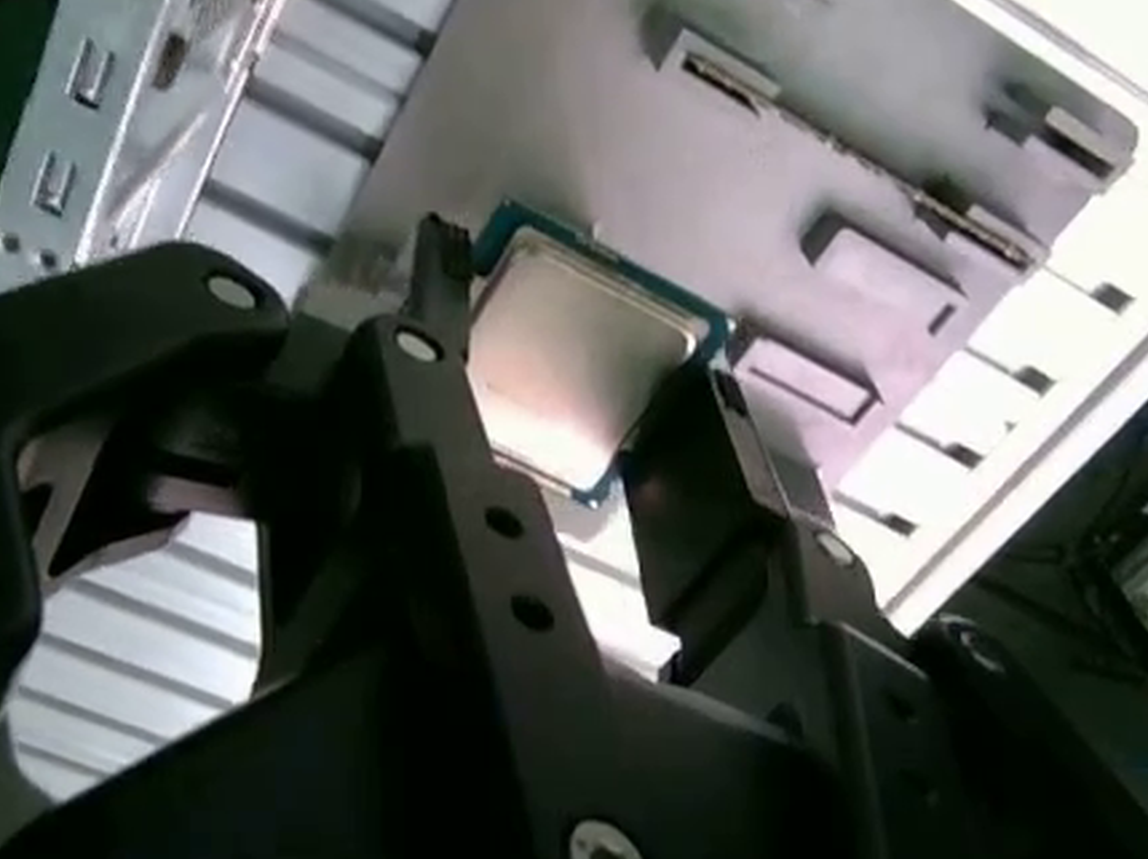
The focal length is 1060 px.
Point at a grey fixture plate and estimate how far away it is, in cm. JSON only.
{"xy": [557, 103], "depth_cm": 34.1}
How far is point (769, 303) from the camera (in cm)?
37.8
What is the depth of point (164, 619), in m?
0.475
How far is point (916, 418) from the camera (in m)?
0.412
